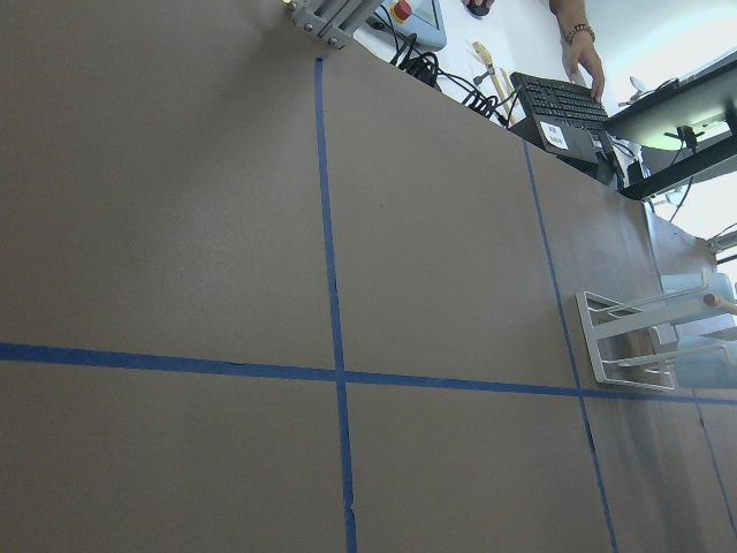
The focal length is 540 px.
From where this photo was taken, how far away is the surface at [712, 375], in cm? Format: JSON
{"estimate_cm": 69.6}
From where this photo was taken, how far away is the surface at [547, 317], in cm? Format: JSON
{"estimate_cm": 71.1}
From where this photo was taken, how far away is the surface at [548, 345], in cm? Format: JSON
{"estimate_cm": 68.7}
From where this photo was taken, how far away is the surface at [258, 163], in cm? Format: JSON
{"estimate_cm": 47.5}
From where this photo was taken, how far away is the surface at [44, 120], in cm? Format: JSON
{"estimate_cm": 36.4}
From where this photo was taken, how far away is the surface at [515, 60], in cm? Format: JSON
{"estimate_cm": 119.0}
